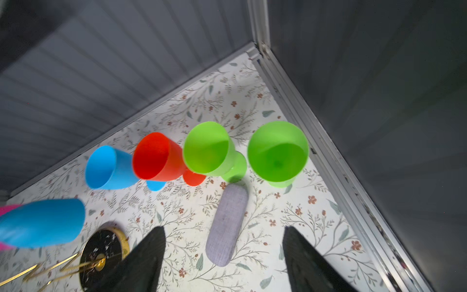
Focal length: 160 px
- the grey case at (x=222, y=236) from fingertips, gripper axes: Left: 0 inches; down: 9 inches; forward: 6 inches.
